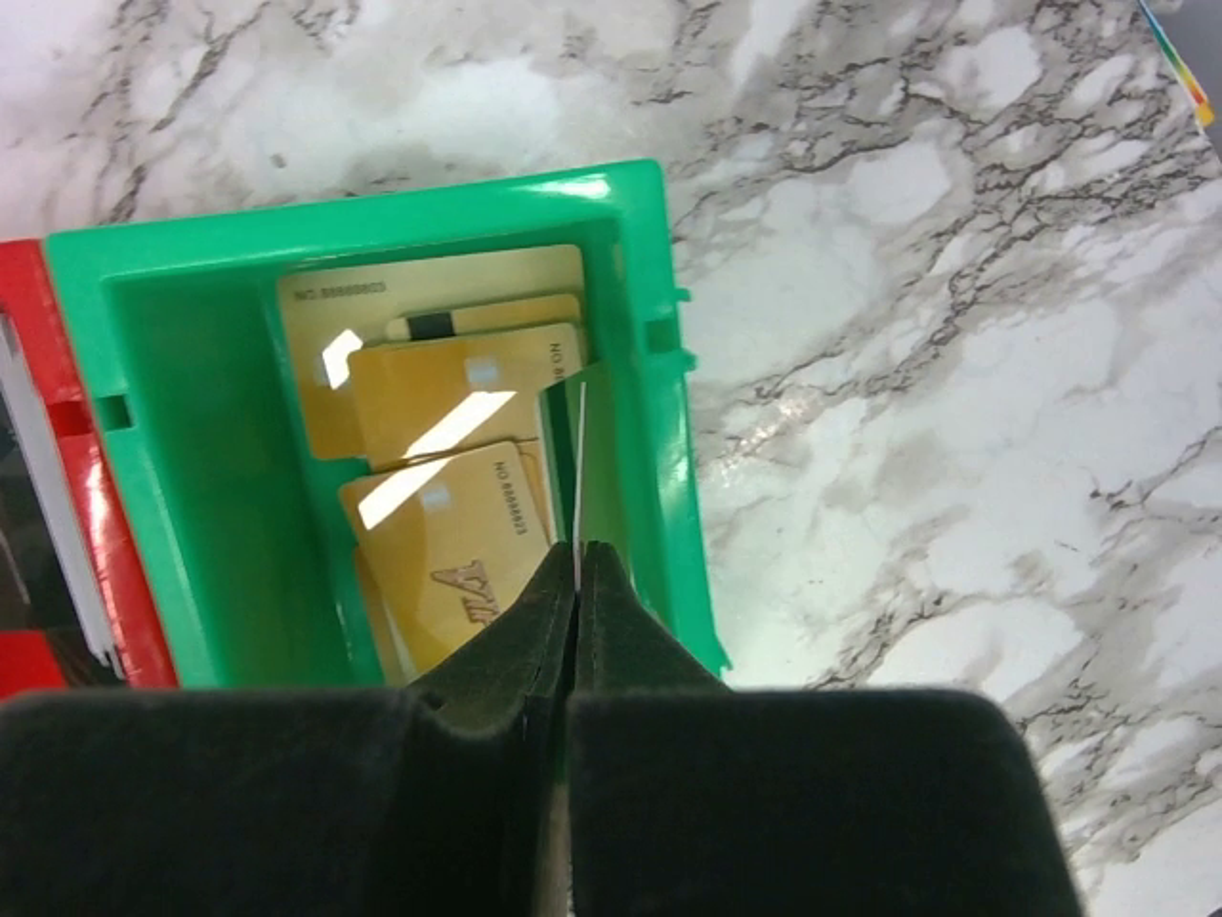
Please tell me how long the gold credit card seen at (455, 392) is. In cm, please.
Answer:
6 centimeters
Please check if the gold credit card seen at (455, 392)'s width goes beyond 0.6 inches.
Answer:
Yes
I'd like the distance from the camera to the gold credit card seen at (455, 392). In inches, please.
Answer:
8 inches
